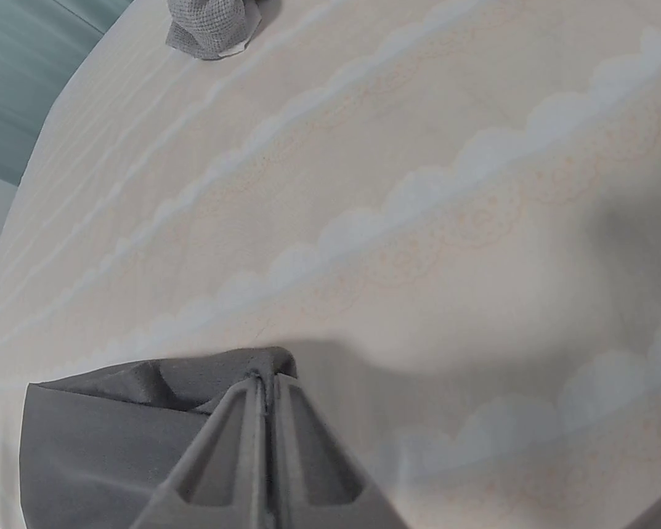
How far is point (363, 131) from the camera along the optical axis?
12.8cm

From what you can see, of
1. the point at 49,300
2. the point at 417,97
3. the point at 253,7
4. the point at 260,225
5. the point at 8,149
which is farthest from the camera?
the point at 8,149

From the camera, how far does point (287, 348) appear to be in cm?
11.9

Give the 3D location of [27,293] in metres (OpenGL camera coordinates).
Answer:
(-0.408, -0.056, -0.318)

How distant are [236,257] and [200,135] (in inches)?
4.07

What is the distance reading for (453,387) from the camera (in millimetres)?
91

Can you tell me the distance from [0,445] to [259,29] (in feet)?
1.901

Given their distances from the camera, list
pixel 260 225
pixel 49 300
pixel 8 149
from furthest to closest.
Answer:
pixel 8 149
pixel 49 300
pixel 260 225

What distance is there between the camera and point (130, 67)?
14.20 inches

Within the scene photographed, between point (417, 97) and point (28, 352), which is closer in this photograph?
point (417, 97)

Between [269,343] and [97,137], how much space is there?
400 mm

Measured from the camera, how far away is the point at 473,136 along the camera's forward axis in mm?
105

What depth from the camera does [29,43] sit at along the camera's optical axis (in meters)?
0.863

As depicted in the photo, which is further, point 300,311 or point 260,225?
point 260,225

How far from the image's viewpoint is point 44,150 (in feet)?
1.993

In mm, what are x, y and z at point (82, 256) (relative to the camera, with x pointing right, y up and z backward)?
(-226, 1, -240)

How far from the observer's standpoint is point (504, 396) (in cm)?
8.3

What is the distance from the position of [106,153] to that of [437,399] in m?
0.376

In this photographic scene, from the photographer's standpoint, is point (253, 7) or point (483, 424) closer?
point (483, 424)

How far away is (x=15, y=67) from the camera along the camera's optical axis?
3.033 feet

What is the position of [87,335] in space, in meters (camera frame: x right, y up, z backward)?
(-0.179, -0.061, -0.197)

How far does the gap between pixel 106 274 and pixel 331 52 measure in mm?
217
